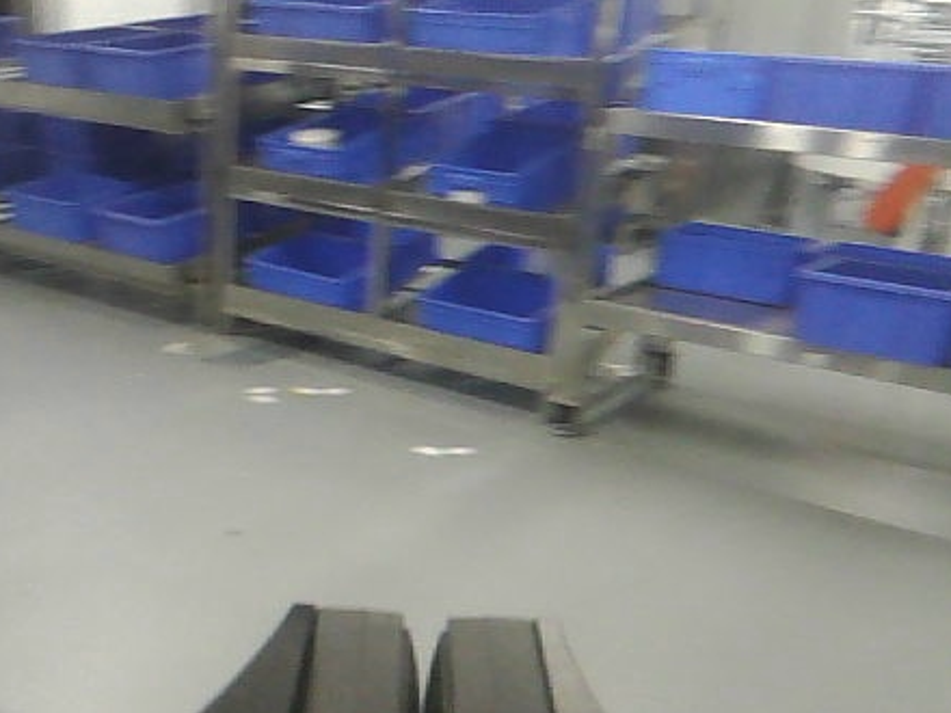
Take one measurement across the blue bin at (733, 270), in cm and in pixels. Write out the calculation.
Actual size ≈ 17.5 cm
Endpoints: (729, 296), (740, 228)
Size in pixels = √((740 - 729)² + (296 - 228)²) = 69 px
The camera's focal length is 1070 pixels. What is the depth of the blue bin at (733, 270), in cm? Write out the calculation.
Distance from the camera = focal length · actual size / size in pixels = 1070 · 17.5 / 69 = 271.4 cm
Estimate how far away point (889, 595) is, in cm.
211.4
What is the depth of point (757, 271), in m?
2.758
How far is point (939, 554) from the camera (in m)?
2.285
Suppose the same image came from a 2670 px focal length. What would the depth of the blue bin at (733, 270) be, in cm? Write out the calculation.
Distance from the camera = focal length · actual size / size in pixels = 2670 · 17.5 / 69 = 677.2 cm
